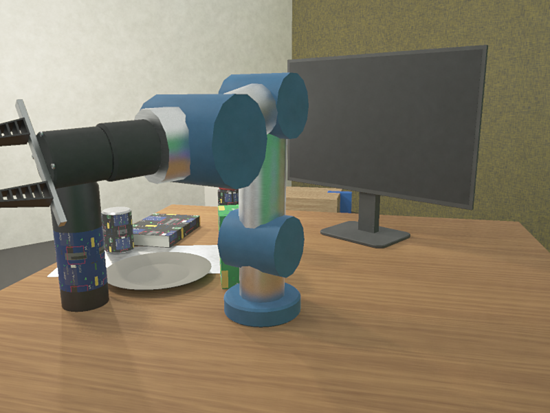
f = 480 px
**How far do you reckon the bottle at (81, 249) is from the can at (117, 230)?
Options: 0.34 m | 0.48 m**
0.34 m

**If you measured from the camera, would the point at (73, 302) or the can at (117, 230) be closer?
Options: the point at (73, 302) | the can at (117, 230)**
the point at (73, 302)

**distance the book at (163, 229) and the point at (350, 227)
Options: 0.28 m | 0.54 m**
0.54 m

